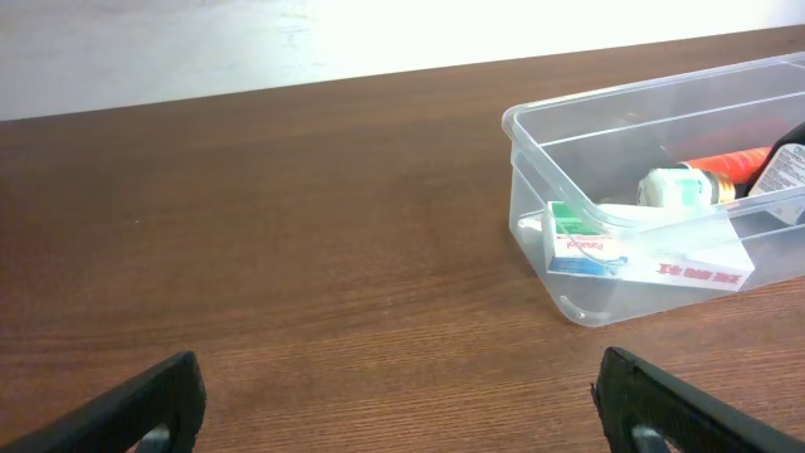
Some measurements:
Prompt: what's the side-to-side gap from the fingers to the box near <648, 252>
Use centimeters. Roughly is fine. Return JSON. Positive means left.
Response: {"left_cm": -14}

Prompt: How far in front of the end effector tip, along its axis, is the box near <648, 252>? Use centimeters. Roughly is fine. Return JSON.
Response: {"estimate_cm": 13}

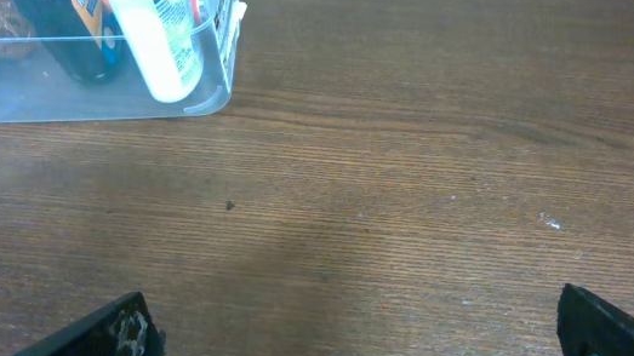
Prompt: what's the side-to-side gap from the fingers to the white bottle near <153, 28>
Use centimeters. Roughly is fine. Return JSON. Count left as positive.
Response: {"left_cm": 9}

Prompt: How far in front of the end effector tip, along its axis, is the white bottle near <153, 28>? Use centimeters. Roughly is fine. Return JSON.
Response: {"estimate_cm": 13}

